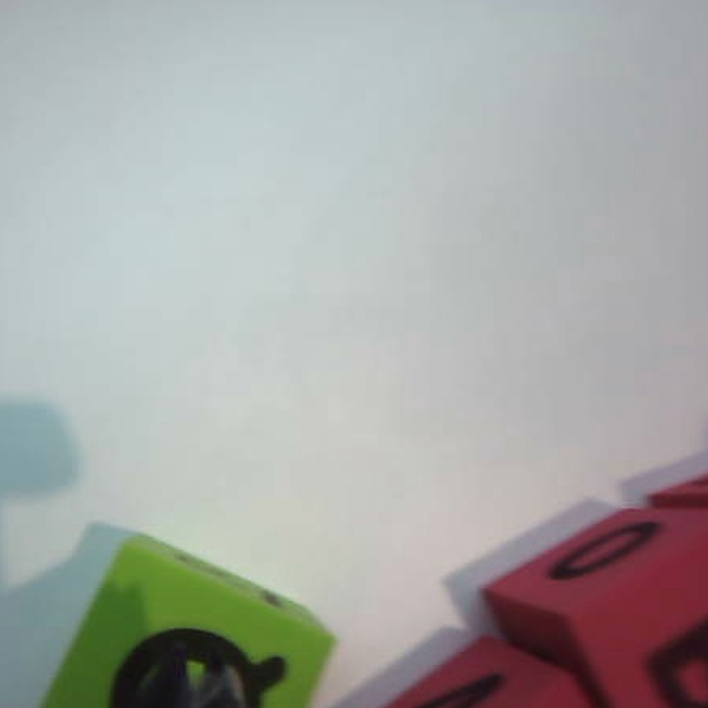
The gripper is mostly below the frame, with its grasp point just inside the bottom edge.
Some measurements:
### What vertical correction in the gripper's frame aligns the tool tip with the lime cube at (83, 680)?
down 5 cm

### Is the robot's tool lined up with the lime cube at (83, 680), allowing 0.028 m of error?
no

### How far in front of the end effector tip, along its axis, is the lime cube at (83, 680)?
~4 cm

